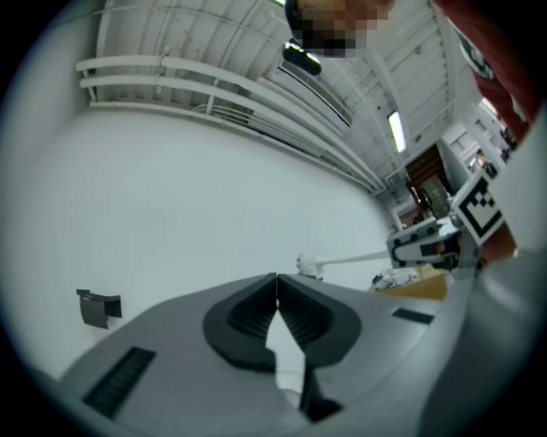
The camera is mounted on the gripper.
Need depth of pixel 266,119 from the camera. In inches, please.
49.4
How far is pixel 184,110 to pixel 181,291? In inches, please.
51.4
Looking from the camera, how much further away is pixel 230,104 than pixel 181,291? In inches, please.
22.0
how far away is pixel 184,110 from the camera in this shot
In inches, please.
30.4
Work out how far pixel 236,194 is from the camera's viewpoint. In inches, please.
31.6
